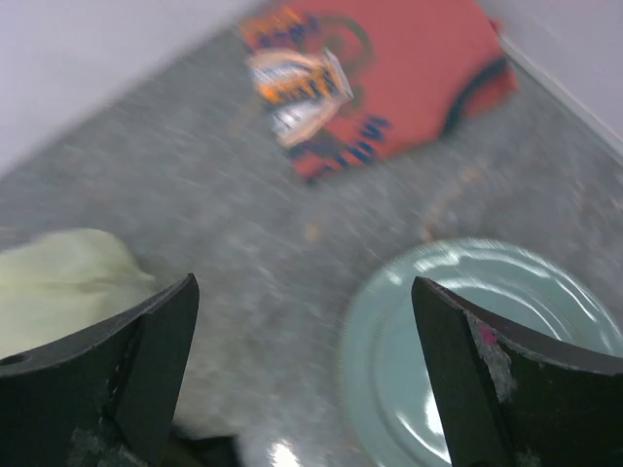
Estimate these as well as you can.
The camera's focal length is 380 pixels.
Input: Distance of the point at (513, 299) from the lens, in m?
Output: 0.309 meters
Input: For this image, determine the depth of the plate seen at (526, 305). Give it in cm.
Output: 30.6 centimeters
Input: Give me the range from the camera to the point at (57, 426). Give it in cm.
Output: 6.7 centimeters
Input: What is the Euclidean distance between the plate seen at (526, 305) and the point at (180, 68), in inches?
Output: 17.9 inches
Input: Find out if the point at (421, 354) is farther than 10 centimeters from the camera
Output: yes
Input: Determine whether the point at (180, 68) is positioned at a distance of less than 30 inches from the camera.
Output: yes
